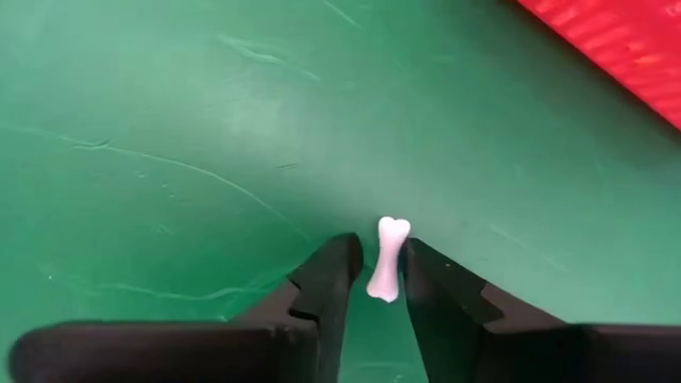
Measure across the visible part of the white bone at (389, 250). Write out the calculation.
Physical span ≈ 2.2 cm
Opposite edges: (381, 299), (395, 219)
Span in pixels = √((395 - 381)² + (299 - 219)²) = 81 px
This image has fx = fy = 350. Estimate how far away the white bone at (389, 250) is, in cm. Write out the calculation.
Depth = focal length · physical span / span in pixels = 350 · 2.2 / 81 = 9.5 cm
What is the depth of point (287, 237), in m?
0.090
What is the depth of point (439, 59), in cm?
9.7
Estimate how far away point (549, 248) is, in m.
0.101
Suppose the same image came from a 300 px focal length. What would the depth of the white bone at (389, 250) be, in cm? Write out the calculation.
Depth = focal length · physical span / span in pixels = 300 · 2.2 / 81 = 8.1 cm
